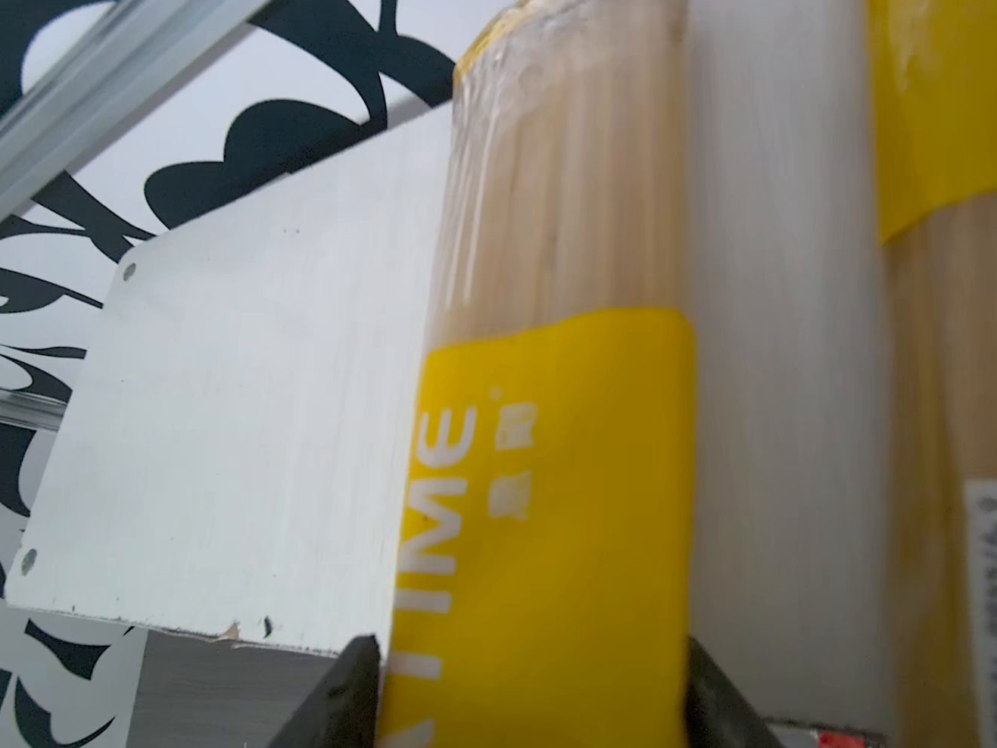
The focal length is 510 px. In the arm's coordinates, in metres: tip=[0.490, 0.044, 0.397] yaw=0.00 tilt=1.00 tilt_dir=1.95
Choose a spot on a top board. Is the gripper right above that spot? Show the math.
Top board: at (238, 422)
Going straight down, the gripper lands at: (584, 651)
Error right in the image: about -0.150 m
Error up in the image: about 0.078 m
Image right, in the arm's axes = (cos(yaw), sin(yaw)) = (cos(0.00), sin(0.00)) = (1.000, 0.000)
Image up, in the arm's axes = (-sin(yaw), cos(yaw)) = (0.000, 1.000)
Move = error right * image right + error up * image up = -0.150 * (1.000, 0.000) + 0.078 * (0.000, 1.000) = (-0.150, 0.078) m
New position = tip + move = (0.490, 0.044) + (-0.150, 0.078) = (0.340, 0.122) m
Distance to move = sqrt((-0.150)^2 + 0.078^2) = 0.169 m
Lined up (within 0.02 m)? 0.169 >= 0.02, so no
